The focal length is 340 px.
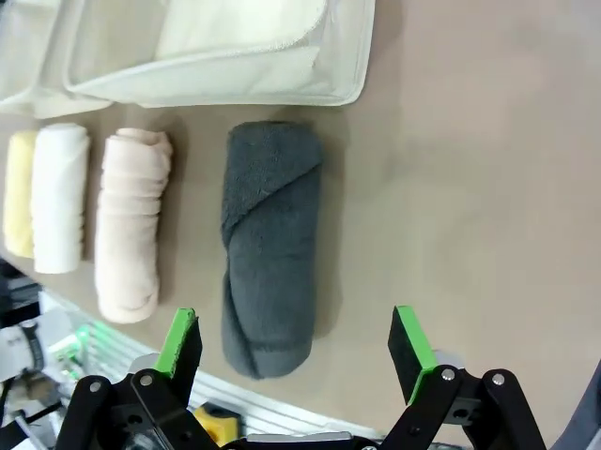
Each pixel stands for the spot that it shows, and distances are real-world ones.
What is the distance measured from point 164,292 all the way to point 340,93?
301 mm

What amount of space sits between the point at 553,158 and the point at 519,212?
0.059m

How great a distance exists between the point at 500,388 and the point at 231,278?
0.217 m

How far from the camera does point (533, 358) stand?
0.256m

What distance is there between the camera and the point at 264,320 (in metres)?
0.257

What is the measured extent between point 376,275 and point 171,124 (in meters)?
0.278

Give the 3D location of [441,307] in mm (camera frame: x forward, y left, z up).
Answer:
(284, -126, -68)

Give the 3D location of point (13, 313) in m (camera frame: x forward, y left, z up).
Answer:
(1.370, 1.607, -0.455)

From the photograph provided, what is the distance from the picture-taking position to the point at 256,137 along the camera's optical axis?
249 mm

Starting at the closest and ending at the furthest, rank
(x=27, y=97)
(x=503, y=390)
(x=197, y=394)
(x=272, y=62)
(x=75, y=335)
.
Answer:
(x=503, y=390) < (x=272, y=62) < (x=27, y=97) < (x=197, y=394) < (x=75, y=335)

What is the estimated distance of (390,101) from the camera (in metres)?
0.276

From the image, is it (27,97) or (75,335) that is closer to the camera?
(27,97)

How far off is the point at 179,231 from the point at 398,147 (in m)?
0.250

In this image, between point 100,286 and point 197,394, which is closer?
point 100,286

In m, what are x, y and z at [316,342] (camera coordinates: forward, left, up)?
(0.329, -0.016, -0.111)

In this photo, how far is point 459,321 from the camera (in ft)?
0.917

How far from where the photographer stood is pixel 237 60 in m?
0.199

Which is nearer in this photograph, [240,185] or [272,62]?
[272,62]

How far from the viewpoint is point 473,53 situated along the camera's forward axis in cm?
24.4

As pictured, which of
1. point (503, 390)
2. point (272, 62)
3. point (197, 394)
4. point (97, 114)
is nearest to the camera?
point (503, 390)

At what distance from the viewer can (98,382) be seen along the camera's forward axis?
0.275 ft

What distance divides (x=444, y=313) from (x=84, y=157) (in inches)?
18.81

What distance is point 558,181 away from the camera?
23.4 cm
